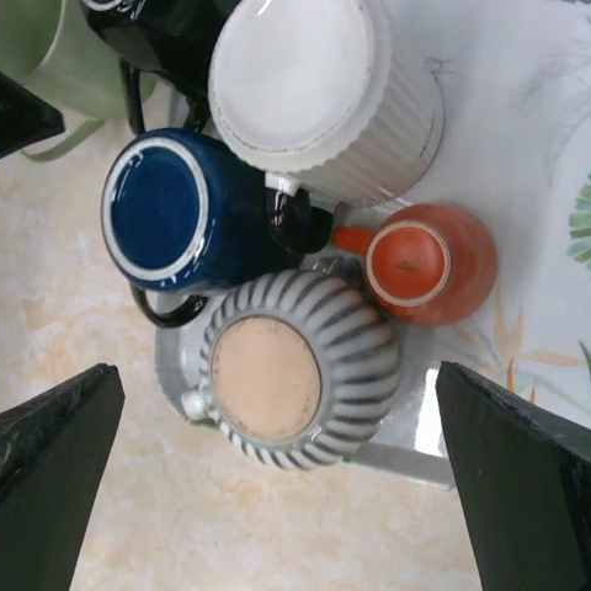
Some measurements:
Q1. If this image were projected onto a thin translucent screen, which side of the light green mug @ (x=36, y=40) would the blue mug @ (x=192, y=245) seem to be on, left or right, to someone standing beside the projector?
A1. Right

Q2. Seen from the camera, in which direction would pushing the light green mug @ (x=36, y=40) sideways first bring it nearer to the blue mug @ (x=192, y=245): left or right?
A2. Right

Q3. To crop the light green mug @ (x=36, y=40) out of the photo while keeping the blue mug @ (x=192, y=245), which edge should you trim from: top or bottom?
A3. Top

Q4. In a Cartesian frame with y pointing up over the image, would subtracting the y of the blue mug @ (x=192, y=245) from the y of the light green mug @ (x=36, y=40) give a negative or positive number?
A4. Positive

